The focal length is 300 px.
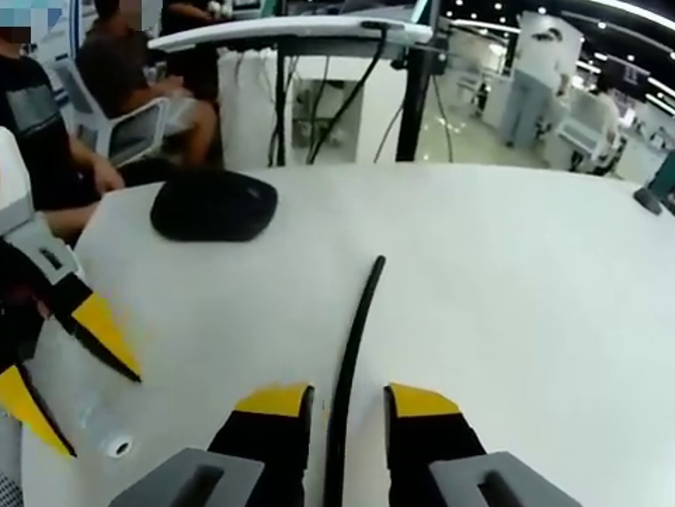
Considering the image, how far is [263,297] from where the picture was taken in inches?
6.47

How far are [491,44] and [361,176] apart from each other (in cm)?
496.4

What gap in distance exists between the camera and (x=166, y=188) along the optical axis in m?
0.201

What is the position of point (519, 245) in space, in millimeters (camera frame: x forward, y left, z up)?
(224, -158, 6)

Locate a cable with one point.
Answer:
(364, 304)

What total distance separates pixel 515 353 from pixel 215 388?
16.2 centimetres

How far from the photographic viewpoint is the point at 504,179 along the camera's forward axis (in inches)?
12.87

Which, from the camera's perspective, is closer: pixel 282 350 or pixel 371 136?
pixel 282 350

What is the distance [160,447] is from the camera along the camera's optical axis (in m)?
0.093

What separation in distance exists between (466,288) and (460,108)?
4.122 meters

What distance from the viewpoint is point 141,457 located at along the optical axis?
86mm

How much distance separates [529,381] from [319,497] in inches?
4.89

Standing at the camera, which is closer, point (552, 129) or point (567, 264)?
point (567, 264)

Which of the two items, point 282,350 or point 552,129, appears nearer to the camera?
point 282,350

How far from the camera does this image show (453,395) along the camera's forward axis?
127 millimetres

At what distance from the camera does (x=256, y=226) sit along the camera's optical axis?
196 millimetres

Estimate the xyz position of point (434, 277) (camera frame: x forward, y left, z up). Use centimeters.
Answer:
(18.8, -6.3, -1.6)

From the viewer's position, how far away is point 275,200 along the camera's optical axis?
0.208 meters
